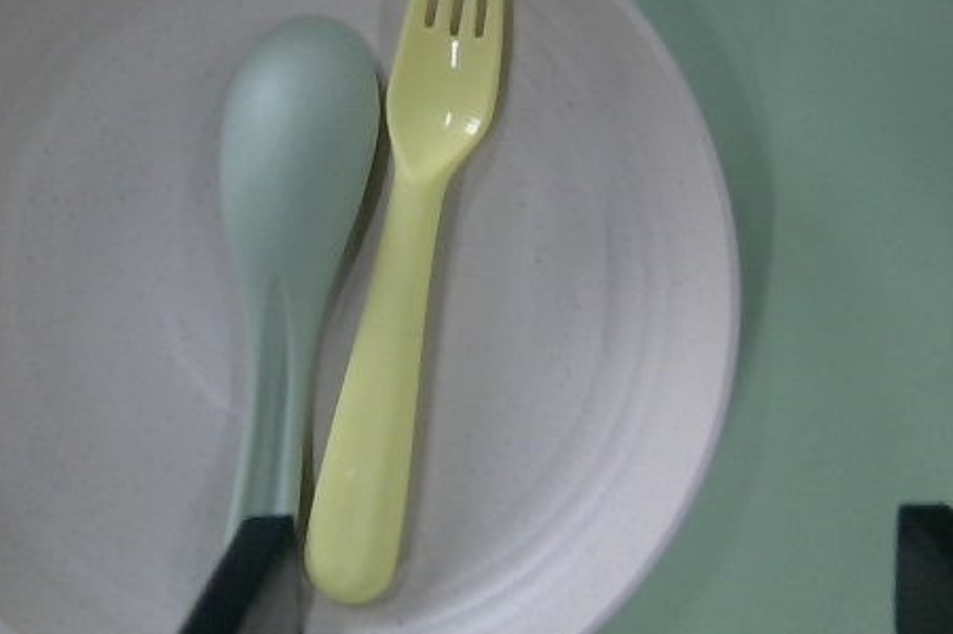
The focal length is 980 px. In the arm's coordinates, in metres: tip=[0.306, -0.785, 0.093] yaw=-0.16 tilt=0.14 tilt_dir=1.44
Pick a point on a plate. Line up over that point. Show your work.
Plate: pixel (45, 322)
Spot straight below the gripper: (572, 425)
Offset right in the image: about -0.129 m
Offset up in the image: about 0.028 m
Image right, in the arm's axes = (cos(yaw), sin(yaw)) = (cos(-0.16), sin(-0.16)) = (0.987, -0.159)
Image up, in the arm's axes = (-sin(yaw), cos(yaw)) = (0.159, 0.987)
Move = offset right * image right + offset up * image up = -0.129 * (0.987, -0.159) + 0.028 * (0.159, 0.987) = (-0.123, 0.048) m
Target = tip + move = (0.306, -0.785) + (-0.123, 0.048) = (0.183, -0.737) m
Length of the move = sqrt((-0.123)^2 + 0.048^2) = 0.132 m
Lined up already (within 0.02 m)? 0.132 >= 0.02, so no
